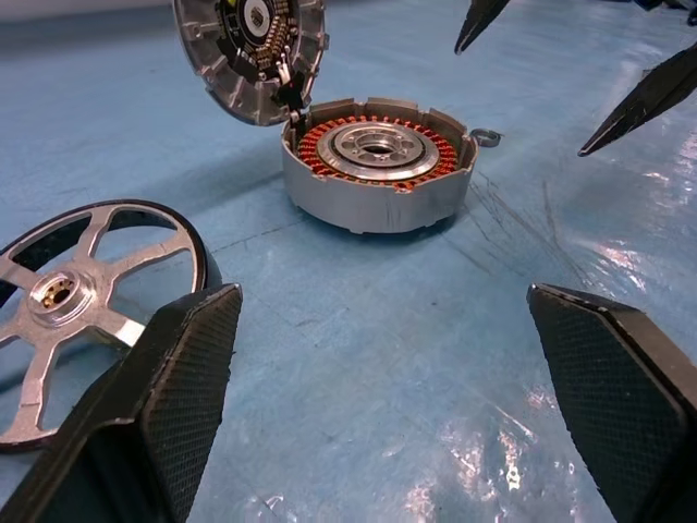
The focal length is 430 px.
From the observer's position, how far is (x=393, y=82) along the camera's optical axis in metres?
0.361

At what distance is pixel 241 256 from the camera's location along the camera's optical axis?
187mm

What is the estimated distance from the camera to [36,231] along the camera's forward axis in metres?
0.149

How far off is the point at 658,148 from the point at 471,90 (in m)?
0.145

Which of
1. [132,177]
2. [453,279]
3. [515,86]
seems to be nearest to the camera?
[453,279]

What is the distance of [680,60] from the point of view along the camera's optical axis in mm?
166

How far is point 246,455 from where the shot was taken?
123mm

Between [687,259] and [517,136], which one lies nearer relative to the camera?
[687,259]

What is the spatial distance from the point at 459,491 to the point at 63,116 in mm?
321

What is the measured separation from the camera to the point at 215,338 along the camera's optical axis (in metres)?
0.086

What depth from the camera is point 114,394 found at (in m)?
0.060

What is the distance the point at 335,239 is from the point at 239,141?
113mm

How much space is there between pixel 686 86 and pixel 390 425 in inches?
6.74

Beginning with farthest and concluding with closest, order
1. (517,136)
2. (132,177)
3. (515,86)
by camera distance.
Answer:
(515,86)
(517,136)
(132,177)

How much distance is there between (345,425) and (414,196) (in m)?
0.096

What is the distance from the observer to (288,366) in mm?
146

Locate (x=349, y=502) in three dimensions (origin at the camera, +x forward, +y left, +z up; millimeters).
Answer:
(116, 0, -64)

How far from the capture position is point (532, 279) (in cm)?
18.6

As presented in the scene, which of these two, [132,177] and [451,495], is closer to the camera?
[451,495]

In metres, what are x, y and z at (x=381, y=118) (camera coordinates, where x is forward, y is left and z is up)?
(0.244, -0.019, 0.084)

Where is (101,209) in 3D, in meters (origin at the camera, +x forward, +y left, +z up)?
(0.152, 0.088, 0.020)

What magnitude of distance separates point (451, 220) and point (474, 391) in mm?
98
